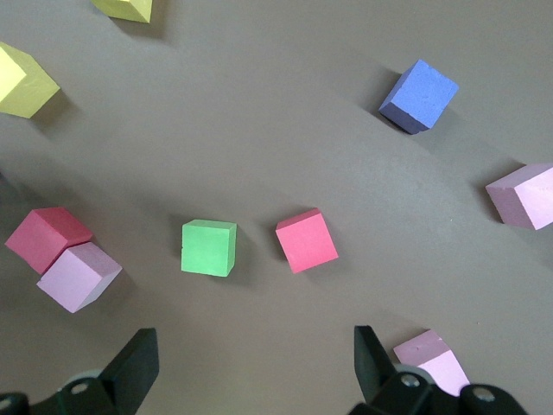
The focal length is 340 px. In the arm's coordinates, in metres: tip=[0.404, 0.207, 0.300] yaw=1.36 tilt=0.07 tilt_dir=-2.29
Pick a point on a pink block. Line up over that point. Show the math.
Pink block: at (304, 237)
Spot straight below the gripper: (280, 241)
Error right in the image: about 0.030 m
Error up in the image: about 0.005 m
Image right, in the arm's axes = (cos(yaw), sin(yaw)) = (cos(1.36), sin(1.36)) = (0.209, 0.978)
Image up, in the arm's axes = (-sin(yaw), cos(yaw)) = (-0.978, 0.209)
Move = error right * image right + error up * image up = 0.030 * (0.209, 0.978) + 0.005 * (-0.978, 0.209) = (0.001, 0.030) m
Target = tip + move = (0.404, 0.207) + (0.001, 0.030) = (0.405, 0.237) m
Length of the move = sqrt(0.001^2 + 0.030^2) = 0.030 m
Lined up to begin with (within 0.02 m)? 0.030 >= 0.02, so no
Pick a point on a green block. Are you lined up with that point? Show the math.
Green block: at (208, 239)
Spot straight below the gripper: (280, 241)
Error right in the image: about -0.088 m
Error up in the image: about 0.003 m
Image right, in the arm's axes = (cos(yaw), sin(yaw)) = (cos(1.36), sin(1.36)) = (0.209, 0.978)
Image up, in the arm's axes = (-sin(yaw), cos(yaw)) = (-0.978, 0.209)
Move = error right * image right + error up * image up = -0.088 * (0.209, 0.978) + 0.003 * (-0.978, 0.209) = (-0.021, -0.085) m
Target = tip + move = (0.404, 0.207) + (-0.021, -0.085) = (0.383, 0.122) m
Length of the move = sqrt((-0.021)^2 + (-0.085)^2) = 0.088 m
Lined up (within 0.02 m)? 0.088 >= 0.02, so no
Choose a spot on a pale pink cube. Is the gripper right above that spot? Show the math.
Pale pink cube: at (521, 196)
Spot straight below the gripper: (280, 241)
Error right in the image: about 0.286 m
Error up in the image: about 0.052 m
Image right, in the arm's axes = (cos(yaw), sin(yaw)) = (cos(1.36), sin(1.36)) = (0.209, 0.978)
Image up, in the arm's axes = (-sin(yaw), cos(yaw)) = (-0.978, 0.209)
Move = error right * image right + error up * image up = 0.286 * (0.209, 0.978) + 0.052 * (-0.978, 0.209) = (0.009, 0.291) m
Target = tip + move = (0.404, 0.207) + (0.009, 0.291) = (0.413, 0.498) m
Length of the move = sqrt(0.009^2 + 0.291^2) = 0.291 m
Lined up (within 0.02 m)? 0.291 >= 0.02, so no
